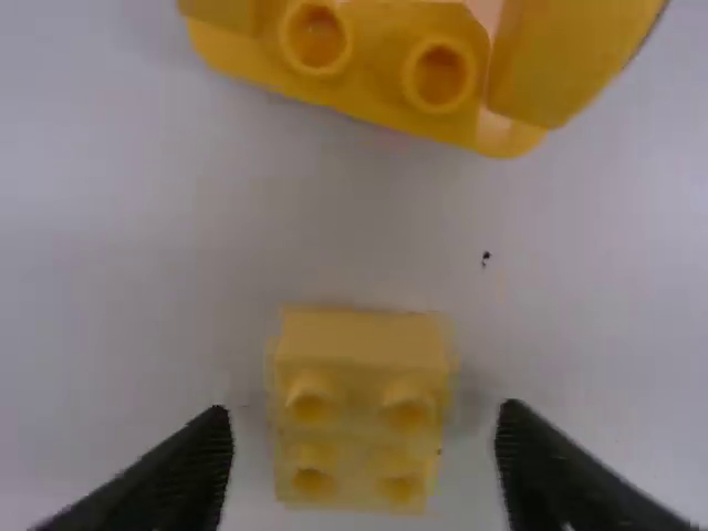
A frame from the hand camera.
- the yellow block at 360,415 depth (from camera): 8 centimeters.
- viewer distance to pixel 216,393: 10 centimeters.
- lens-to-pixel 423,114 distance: 6 centimeters.
